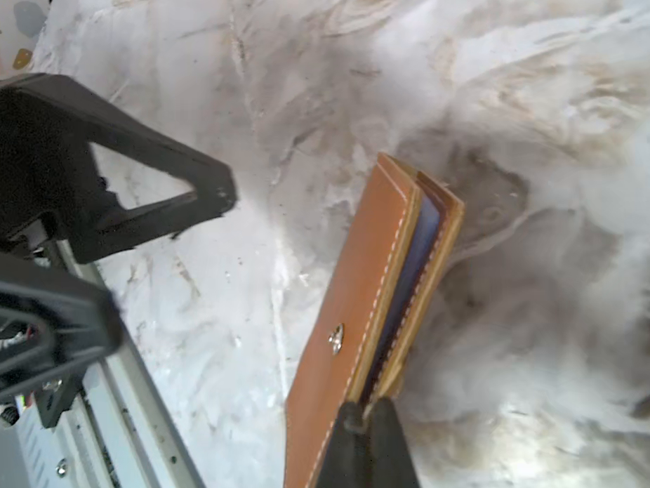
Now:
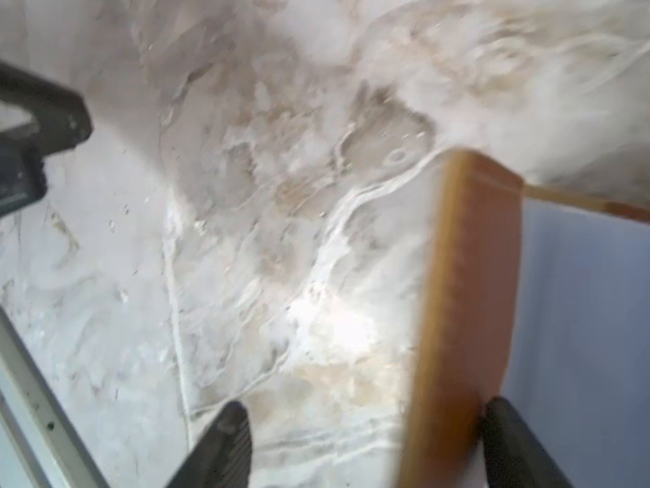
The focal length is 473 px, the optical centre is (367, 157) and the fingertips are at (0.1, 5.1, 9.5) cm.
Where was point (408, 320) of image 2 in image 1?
[507, 382]
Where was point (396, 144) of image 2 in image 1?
[489, 203]
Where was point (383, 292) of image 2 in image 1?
[481, 351]
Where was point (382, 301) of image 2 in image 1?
[480, 361]
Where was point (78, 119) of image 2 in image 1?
[226, 189]
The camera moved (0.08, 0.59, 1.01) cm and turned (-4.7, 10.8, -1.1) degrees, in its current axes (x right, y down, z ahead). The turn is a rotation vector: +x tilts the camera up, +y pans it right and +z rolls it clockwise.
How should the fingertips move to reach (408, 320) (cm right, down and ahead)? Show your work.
Match in image 1: (507, 382)
Lens distortion: small, but non-square pixels can throw off triangulation
Depth by eye ≈ 15.1 cm
Right of the camera ≈ 1.3 cm
Down from the camera ≈ 4.9 cm
Offset = (right, down, depth) − fingertips = (1.3, 4.9, 15.1) − (0.1, 5.1, 9.5) = (1.2, -0.2, 5.6) cm
Between the fingers? no
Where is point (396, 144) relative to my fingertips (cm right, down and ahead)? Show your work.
Match in image 1: (489, 203)
Lens distortion: small, but non-square pixels can throw off triangulation
Depth by eye ≈ 16.1 cm
Right of the camera = (x − centre x) × depth ÷ focal length = (396 − 367) × 16.1 ÷ 473 = 1.0 cm
Down from the camera = (y − centre y) × depth ÷ focal length = (144 − 157) × 16.1 ÷ 473 = -0.4 cm
Offset = (right, down, depth) − fingertips = (1.0, -0.4, 16.1) − (0.1, 5.1, 9.5) = (0.9, -5.5, 6.6) cm
Between the fingers? no
